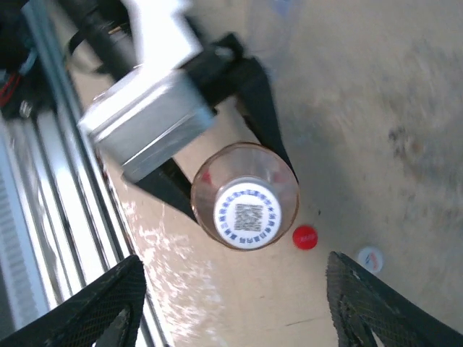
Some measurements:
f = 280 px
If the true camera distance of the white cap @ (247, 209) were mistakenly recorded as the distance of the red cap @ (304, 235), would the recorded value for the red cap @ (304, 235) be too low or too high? too low
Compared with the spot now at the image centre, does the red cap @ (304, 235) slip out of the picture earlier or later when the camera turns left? earlier
